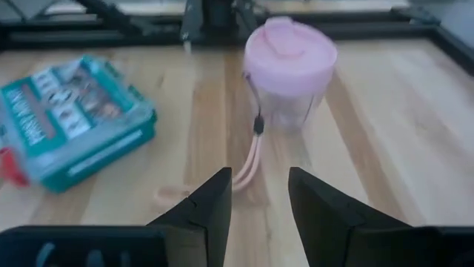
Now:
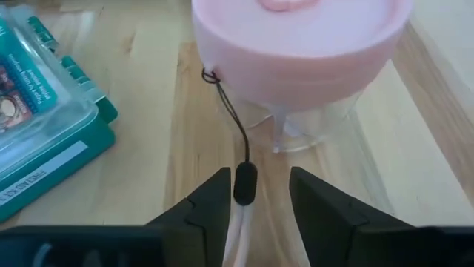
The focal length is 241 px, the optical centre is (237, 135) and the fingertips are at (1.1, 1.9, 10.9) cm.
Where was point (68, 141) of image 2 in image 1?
[134, 128]
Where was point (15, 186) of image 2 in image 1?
[98, 154]
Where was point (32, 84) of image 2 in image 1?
[120, 97]
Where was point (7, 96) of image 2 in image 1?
[108, 103]
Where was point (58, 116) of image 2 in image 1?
[132, 115]
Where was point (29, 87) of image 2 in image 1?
[119, 98]
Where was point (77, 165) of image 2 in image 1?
[134, 144]
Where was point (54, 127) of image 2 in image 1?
[130, 120]
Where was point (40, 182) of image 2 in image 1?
[113, 152]
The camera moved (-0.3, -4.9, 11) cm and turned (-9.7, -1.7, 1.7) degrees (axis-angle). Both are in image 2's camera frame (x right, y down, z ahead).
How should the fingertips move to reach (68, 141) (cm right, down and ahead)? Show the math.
Match in image 1: (134, 128)
Lens distortion: small
Corrected for the turn = (134, 128) rotated by (9.7, 1.7, -1.7) degrees = (140, 90)
Disparity in x = 140 − 68 = 72 px
Pixels from centre = 140 − 237 = -97 px
Depth = (focal length × move right − pixels from centre × move ahead) / disparity = (241 × (-0.3) − (-97) × 11) / 72 = (-72.3 − (-1067)) / 72 = 994.7 / 72 = 13.8 cm
Right of the camera ≈ -9.8 cm
Down from the camera ≈ 0.4 cm
Offset = (right, down, depth) − fingertips = (-9.8, 0.4, 13.8) − (1.1, 1.9, 10.9) = (-10.9, -1.5, 2.9) cm
Would closing now pinch that exact spot? no
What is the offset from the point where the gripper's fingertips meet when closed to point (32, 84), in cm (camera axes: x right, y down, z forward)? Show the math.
Match in image 1: (120, 97)
Lens distortion: small
Corrected for the turn = (120, 97) rotated by (9.7, 1.7, -1.7) degrees = (122, 58)
Disparity in x = 122 − 32 = 90 px
Pixels from centre = 122 − 237 = -115 px
Depth = (focal length × move right − pixels from centre × move ahead) / disparity = (241 × (-0.3) − (-115) × 11) / 90 = (-72.3 − (-1265)) / 90 = 1192.7 / 90 = 13.3 cm
Right of the camera ≈ -11.5 cm
Down from the camera ≈ -2.8 cm
Offset = (right, down, depth) − fingertips = (-11.5, -2.8, 13.3) − (1.1, 1.9, 10.9) = (-12.6, -4.7, 2.4) cm
Would closing now pinch that exact spot? no
